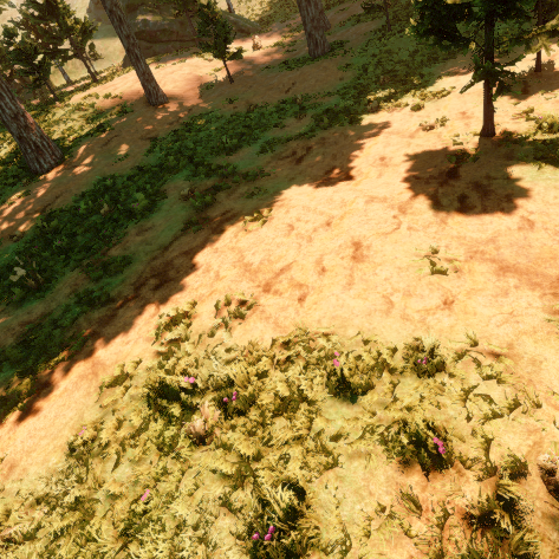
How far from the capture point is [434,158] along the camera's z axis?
28.7ft

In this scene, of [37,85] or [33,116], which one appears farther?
[37,85]

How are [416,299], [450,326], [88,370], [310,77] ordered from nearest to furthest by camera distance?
1. [450,326]
2. [416,299]
3. [88,370]
4. [310,77]

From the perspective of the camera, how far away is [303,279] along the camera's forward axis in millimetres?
6278

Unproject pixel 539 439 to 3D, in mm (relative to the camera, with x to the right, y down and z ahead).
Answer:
(2513, 1522, 3600)

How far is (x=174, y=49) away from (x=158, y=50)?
3.76 ft

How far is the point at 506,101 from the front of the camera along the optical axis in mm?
9840

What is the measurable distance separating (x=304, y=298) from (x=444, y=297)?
2.06 m

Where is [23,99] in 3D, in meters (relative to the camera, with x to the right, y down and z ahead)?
(-18.64, -13.26, 28.11)

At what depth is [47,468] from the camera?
5.39m

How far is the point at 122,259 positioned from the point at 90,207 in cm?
397

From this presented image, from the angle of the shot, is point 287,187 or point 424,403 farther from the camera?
point 287,187

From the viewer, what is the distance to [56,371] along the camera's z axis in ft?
23.0

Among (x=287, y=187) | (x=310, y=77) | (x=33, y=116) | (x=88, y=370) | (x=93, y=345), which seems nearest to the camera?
(x=88, y=370)

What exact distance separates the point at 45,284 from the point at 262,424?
7890 millimetres

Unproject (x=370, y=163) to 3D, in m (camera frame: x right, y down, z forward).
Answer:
(2.43, -3.09, 9.64)

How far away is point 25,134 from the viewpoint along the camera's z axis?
1422 cm

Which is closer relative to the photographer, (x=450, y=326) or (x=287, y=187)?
(x=450, y=326)

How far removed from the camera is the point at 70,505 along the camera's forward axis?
15.7ft

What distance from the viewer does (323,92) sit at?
15277 mm

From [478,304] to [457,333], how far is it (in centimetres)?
64

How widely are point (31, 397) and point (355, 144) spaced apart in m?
9.66

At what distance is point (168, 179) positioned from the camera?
12.5 m
